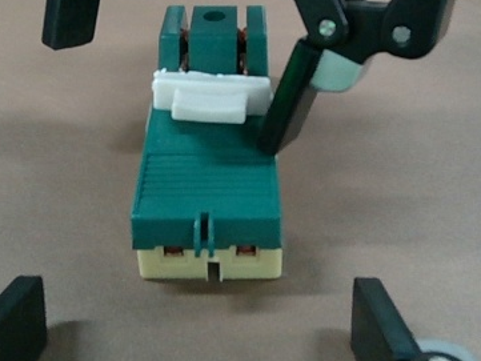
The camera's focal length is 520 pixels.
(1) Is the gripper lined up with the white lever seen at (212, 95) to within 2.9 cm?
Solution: Nope.
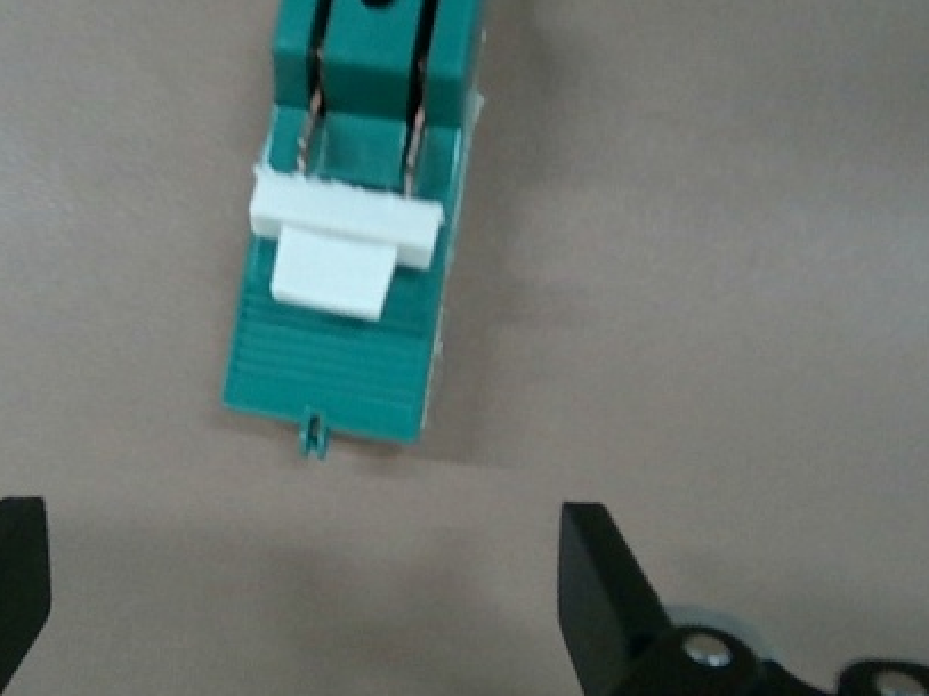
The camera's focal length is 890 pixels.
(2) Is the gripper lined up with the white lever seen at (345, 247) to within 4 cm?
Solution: Nope.
